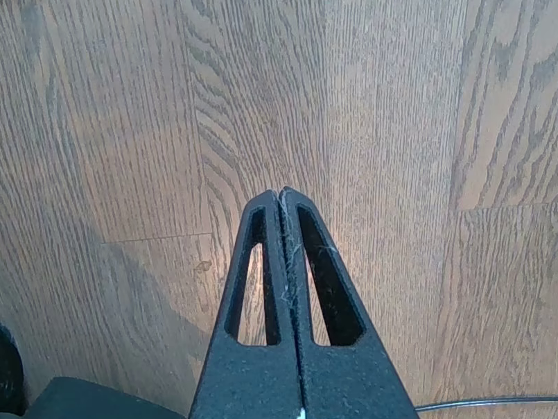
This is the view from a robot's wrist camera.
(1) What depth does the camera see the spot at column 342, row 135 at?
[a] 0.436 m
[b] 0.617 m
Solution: a
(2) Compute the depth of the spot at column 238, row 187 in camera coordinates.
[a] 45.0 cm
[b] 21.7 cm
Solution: a
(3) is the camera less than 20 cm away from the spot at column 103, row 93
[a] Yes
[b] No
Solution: b
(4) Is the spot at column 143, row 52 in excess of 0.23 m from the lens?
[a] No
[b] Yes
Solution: b
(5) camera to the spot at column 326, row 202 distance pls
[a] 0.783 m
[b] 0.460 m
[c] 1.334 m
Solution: b
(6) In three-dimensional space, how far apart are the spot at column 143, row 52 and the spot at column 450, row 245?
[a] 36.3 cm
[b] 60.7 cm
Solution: a
